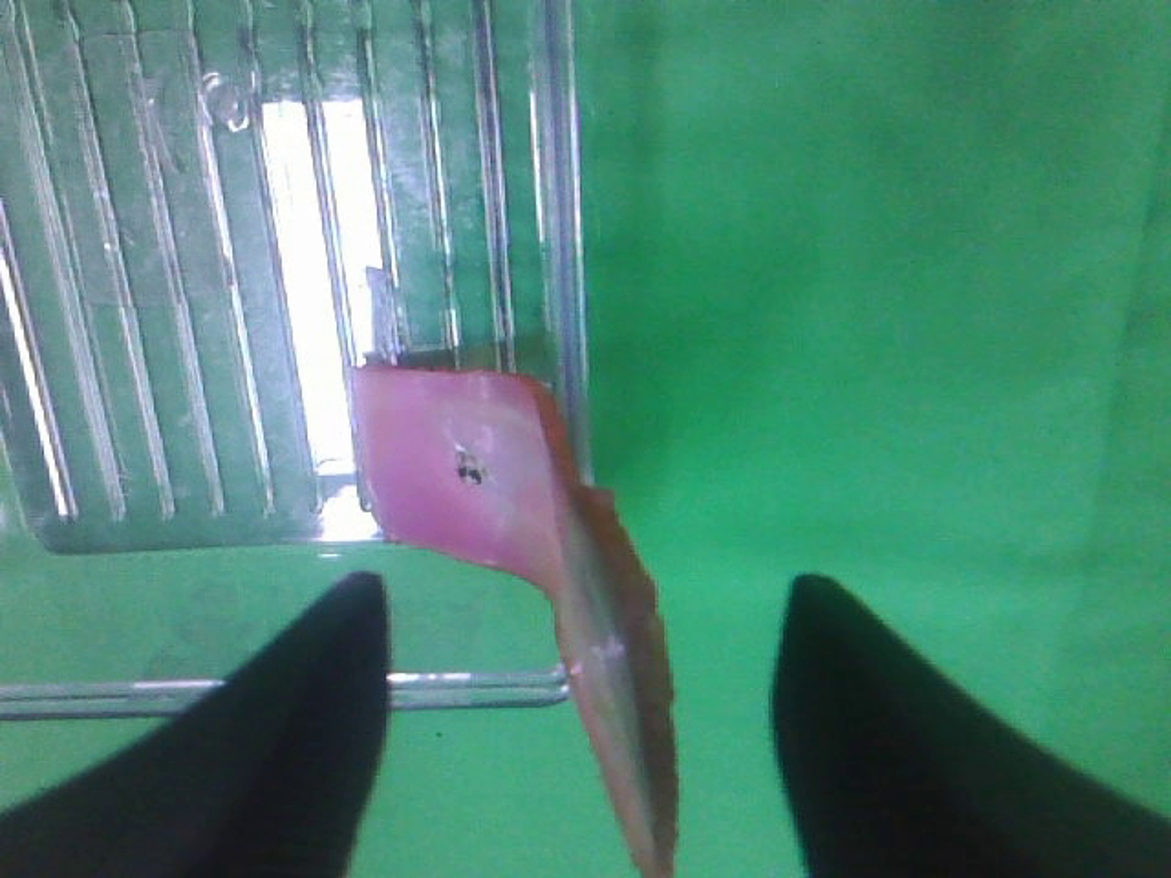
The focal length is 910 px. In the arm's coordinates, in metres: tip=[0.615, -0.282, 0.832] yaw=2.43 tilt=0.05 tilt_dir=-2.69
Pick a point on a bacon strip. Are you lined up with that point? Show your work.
Bacon strip: pixel (496, 483)
Spot straight below the gripper: (572, 438)
Error right in the picture ≈ -0.015 m
Error up in the picture ≈ -0.005 m
Picture right, in the arm's axes = (cos(yaw), sin(yaw)) = (cos(2.43), sin(2.43)) = (-0.757, 0.653)
Picture up, in the arm's axes = (-sin(yaw), cos(yaw)) = (-0.653, -0.757)
Move = error right × picture right + error up × picture up = -0.015 × (-0.757, 0.653) + (-0.005) × (-0.653, -0.757) = (0.015, -0.006) m
Goal = tip + move = (0.615, -0.282) + (0.015, -0.006) = (0.630, -0.288) m
Length of the move = √(0.015² + (-0.006)²) = 0.016 m
Lined up (within 0.02 m)? 0.016 < 0.02, so yes
